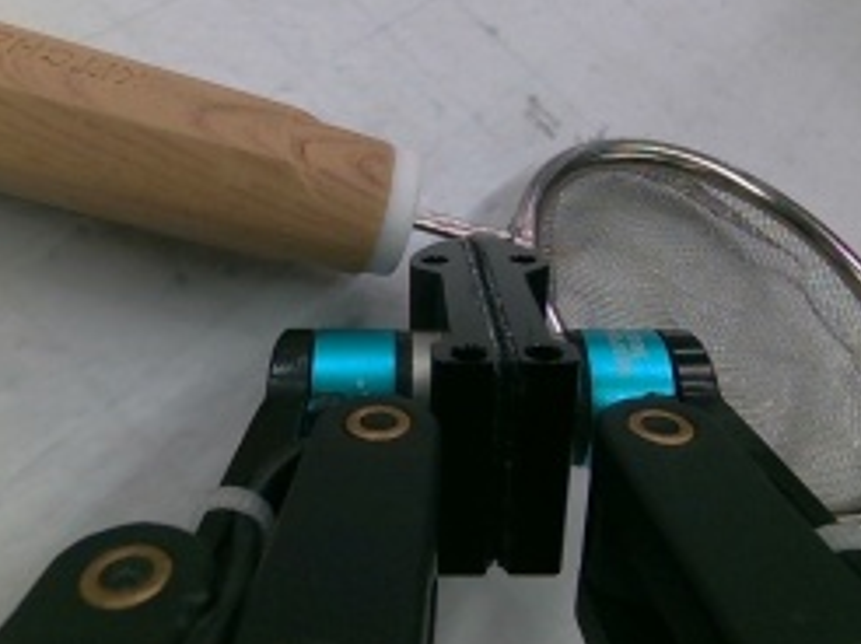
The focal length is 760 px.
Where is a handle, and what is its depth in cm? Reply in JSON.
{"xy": [26, 117], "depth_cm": 8.9}
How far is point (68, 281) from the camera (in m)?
0.098
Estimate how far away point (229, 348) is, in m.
0.101
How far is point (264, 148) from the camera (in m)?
0.093
